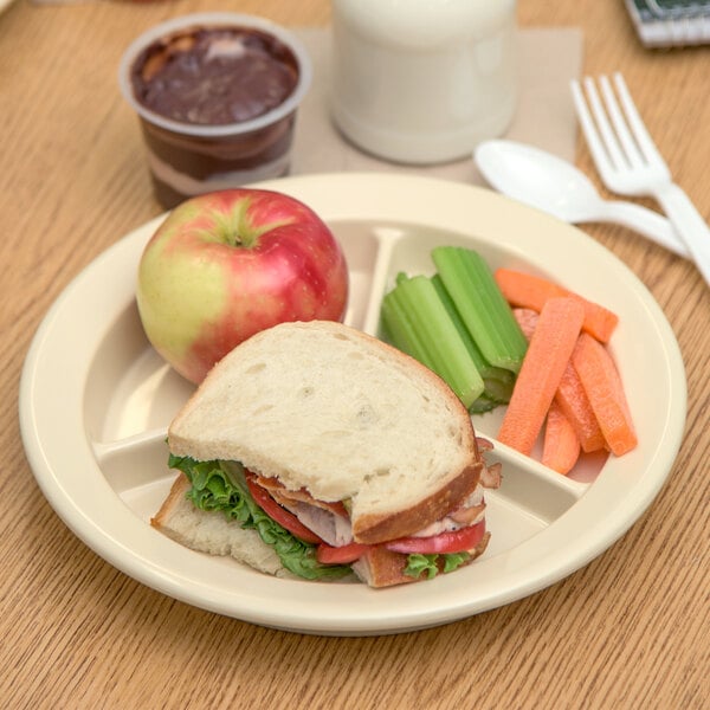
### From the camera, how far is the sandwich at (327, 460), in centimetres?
60.8 centimetres

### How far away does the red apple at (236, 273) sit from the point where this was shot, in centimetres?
66.3 centimetres

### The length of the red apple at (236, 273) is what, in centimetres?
7.9 centimetres

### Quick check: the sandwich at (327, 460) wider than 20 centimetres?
nope

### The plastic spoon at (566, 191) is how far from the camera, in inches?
31.1 inches

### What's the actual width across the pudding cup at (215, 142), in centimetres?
8.3 centimetres

